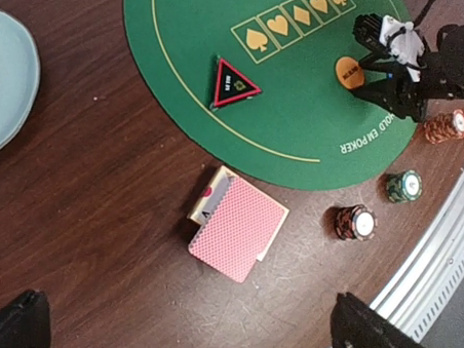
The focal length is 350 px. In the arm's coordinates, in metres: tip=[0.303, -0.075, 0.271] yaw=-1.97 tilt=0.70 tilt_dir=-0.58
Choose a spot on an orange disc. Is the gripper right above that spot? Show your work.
Orange disc: at (350, 73)
Going straight down, the gripper lands at: (150, 253)
Offset right in the picture ~ 0.269 m
Offset up in the picture ~ 0.229 m
Picture right, in the arm's axes = (cos(yaw), sin(yaw)) = (cos(-1.97), sin(-1.97)) = (-0.389, -0.921)
Picture up, in the arm's axes = (-sin(yaw), cos(yaw)) = (0.921, -0.389)
Move = offset right * picture right + offset up * picture up = 0.269 * (-0.389, -0.921) + 0.229 * (0.921, -0.389) = (0.106, -0.337) m
Target = tip + move = (0.303, -0.075) + (0.106, -0.337) = (0.409, -0.412) m
Length of the move = sqrt(0.106**2 + (-0.337)**2) = 0.353 m
Lined up (within 0.02 m)? 0.353 >= 0.02, so no
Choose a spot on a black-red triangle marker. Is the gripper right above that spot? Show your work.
Black-red triangle marker: at (233, 86)
Going straight down, the gripper lands at: (150, 253)
Offset right in the picture ~ 0.090 m
Offset up in the picture ~ 0.186 m
Picture right, in the arm's axes = (cos(yaw), sin(yaw)) = (cos(-1.97), sin(-1.97)) = (-0.389, -0.921)
Picture up, in the arm's axes = (-sin(yaw), cos(yaw)) = (0.921, -0.389)
Move = offset right * picture right + offset up * picture up = 0.090 * (-0.389, -0.921) + 0.186 * (0.921, -0.389) = (0.136, -0.155) m
Target = tip + move = (0.303, -0.075) + (0.136, -0.155) = (0.439, -0.230) m
Length of the move = sqrt(0.136**2 + (-0.155)**2) = 0.206 m
Lined up (within 0.02 m)? 0.206 >= 0.02, so no
